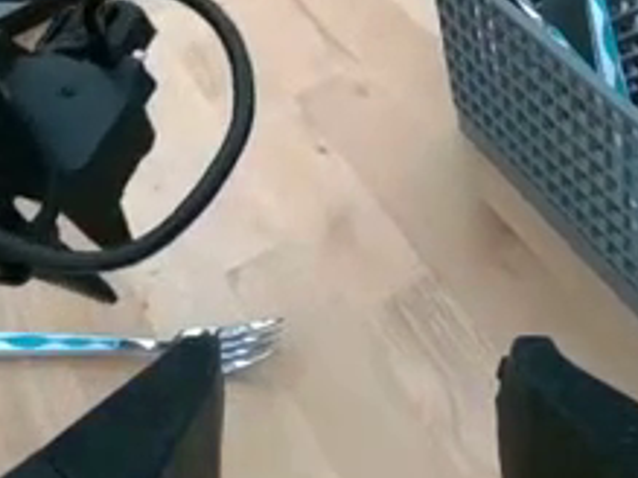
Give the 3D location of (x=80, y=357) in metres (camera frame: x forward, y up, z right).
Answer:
(0.498, -0.063, -0.128)

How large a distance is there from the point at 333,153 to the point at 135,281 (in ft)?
0.450

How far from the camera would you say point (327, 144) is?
1.842 feet

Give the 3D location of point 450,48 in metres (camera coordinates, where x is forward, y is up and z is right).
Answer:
(0.494, 0.100, 0.068)

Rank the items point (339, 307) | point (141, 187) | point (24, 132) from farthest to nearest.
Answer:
point (141, 187)
point (339, 307)
point (24, 132)

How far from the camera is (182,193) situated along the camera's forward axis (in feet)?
1.838

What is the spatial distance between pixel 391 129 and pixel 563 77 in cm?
18.0

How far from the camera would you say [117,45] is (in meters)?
0.361

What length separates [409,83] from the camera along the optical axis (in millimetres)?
580

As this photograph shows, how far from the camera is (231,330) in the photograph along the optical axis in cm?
48.7

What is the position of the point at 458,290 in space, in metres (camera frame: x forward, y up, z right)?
(0.476, -0.025, 0.069)

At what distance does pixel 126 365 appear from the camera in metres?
0.489

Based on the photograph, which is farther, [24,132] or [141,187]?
[141,187]

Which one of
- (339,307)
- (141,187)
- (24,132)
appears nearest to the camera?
(24,132)

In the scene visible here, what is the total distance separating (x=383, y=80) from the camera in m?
0.587

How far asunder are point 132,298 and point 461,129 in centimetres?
20.9

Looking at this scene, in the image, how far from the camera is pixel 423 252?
0.497m

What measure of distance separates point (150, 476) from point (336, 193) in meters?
0.467

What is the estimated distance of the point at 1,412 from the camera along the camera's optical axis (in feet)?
1.597

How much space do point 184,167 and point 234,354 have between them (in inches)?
5.76

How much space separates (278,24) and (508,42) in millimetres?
257
